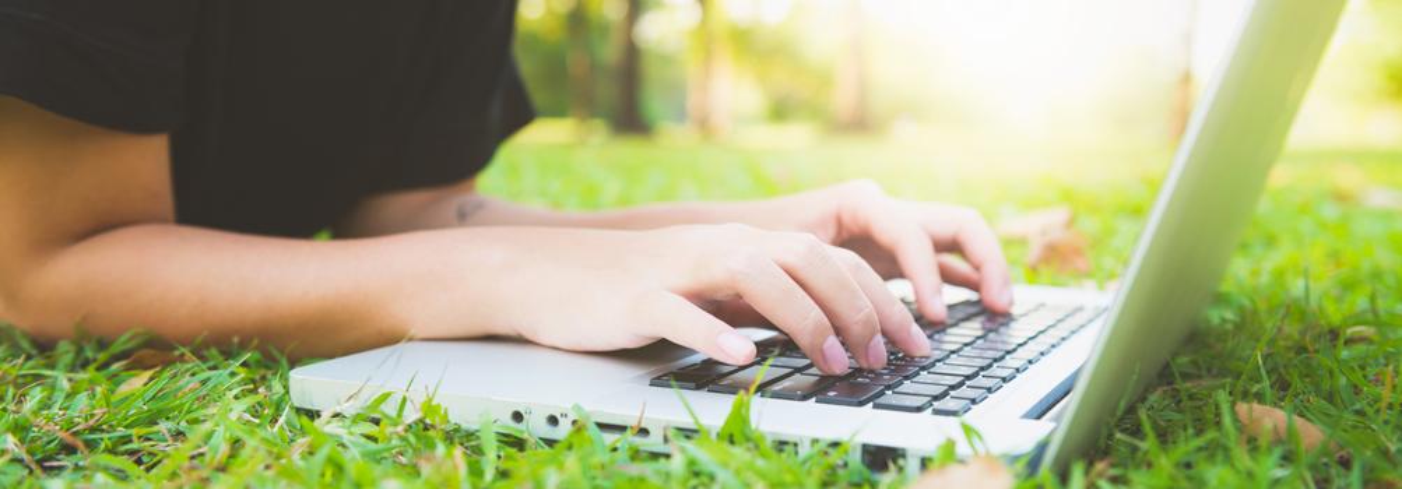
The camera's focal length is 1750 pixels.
what is distance of the laptop keyboard near [906, 377] to the camera
Answer:
83 centimetres.
